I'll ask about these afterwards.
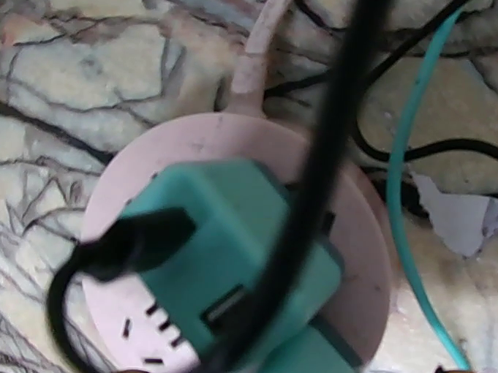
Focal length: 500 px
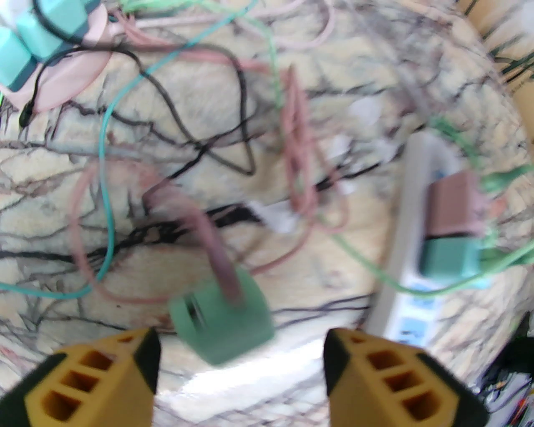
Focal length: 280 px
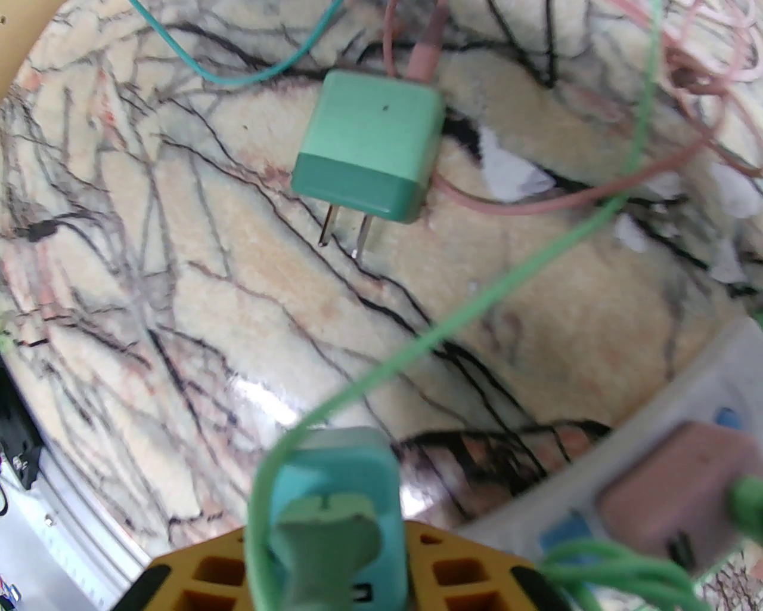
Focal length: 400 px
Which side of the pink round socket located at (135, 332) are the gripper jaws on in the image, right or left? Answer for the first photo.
right
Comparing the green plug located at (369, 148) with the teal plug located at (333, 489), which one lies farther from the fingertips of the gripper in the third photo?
green plug
